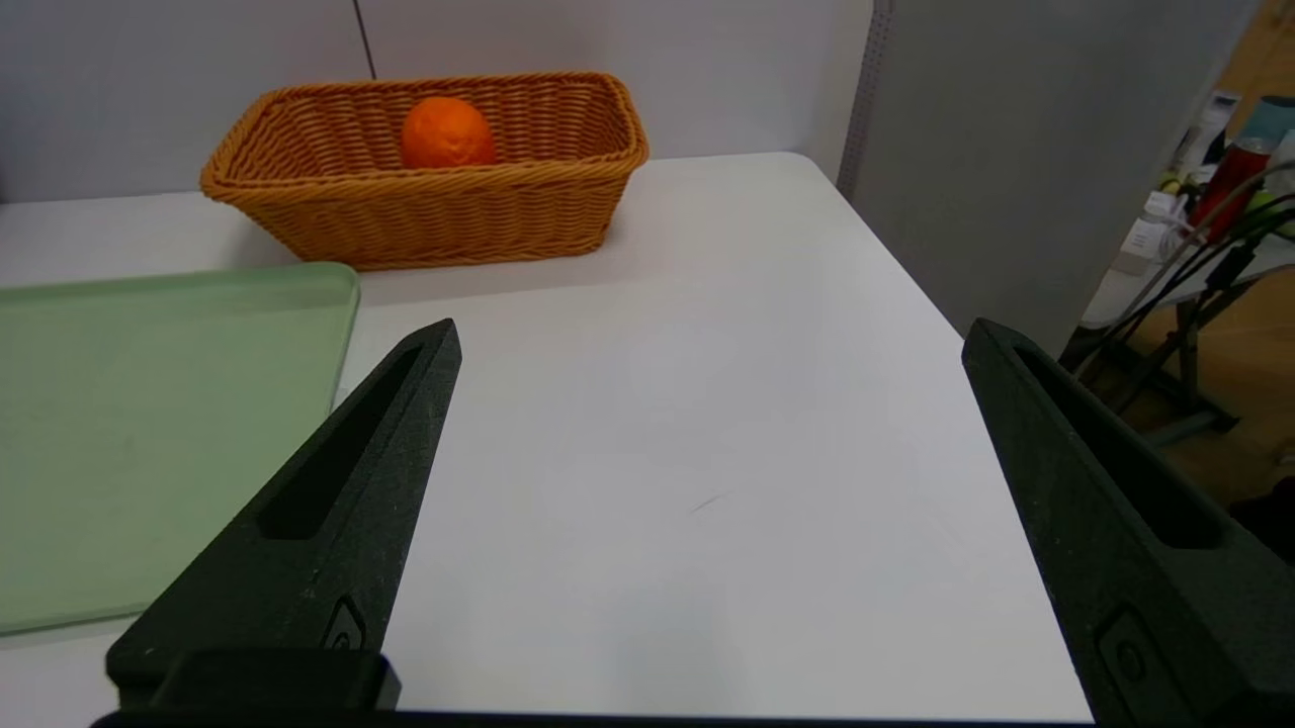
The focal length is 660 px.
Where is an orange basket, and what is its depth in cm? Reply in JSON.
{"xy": [335, 193], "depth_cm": 40.6}
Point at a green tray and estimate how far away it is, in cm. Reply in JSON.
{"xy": [168, 372], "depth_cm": 39.2}
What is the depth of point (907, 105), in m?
0.790
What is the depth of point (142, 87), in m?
0.529
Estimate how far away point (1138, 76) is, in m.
0.815
